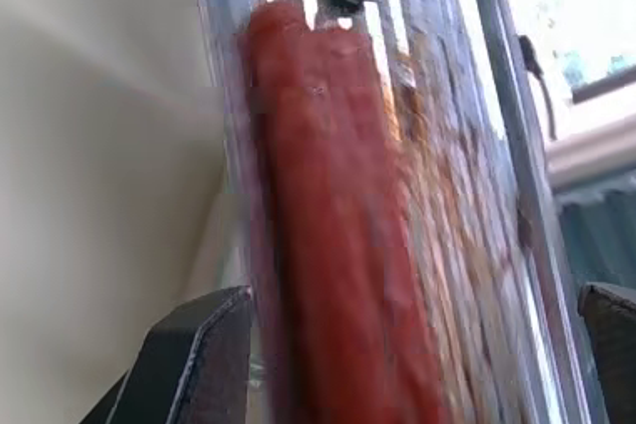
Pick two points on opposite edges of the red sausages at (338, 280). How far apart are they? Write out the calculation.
True size ~ 2.4 cm
Endpoints: (283, 290), (413, 267)
Size in the image = sqrt((413 - 283)**2 + (290 - 267)**2) = 132 px
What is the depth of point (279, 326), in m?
0.110
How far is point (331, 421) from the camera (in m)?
0.105
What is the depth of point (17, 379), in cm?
16.8
